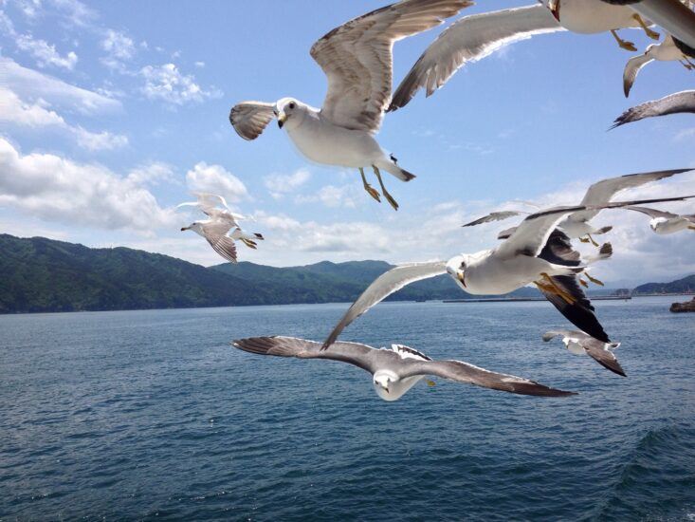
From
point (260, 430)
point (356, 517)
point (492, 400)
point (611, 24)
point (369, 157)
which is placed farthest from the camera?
point (492, 400)

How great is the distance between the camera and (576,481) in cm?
2480

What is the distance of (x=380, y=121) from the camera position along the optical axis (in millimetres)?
4797

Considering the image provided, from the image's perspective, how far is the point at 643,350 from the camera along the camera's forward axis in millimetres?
69500

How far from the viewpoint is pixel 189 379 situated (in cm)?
6016

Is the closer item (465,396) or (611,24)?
(611,24)

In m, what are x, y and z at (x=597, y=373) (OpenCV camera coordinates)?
(29.65, 13.31, 53.41)

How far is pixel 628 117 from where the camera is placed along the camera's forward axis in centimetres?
393

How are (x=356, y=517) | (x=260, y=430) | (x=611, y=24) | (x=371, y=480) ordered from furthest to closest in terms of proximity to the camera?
(x=260, y=430)
(x=371, y=480)
(x=356, y=517)
(x=611, y=24)

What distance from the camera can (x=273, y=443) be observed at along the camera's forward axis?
33.1 metres

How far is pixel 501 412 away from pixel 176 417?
29.3 metres

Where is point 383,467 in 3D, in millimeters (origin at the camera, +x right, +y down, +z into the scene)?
(2257, 12921, 28250)

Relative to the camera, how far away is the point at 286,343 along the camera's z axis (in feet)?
20.8

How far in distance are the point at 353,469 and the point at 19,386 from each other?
2025 inches

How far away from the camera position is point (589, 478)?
25125mm

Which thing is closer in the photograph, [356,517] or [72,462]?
[356,517]

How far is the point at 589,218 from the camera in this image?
163 inches

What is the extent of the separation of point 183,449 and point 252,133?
107 feet

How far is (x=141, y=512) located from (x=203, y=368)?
4595 cm

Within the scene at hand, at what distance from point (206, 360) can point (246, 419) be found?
39845 millimetres

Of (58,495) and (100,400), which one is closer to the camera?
(58,495)

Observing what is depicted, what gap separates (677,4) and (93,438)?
4322 centimetres

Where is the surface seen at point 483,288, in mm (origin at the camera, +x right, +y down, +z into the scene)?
(1105, 228, 3674)
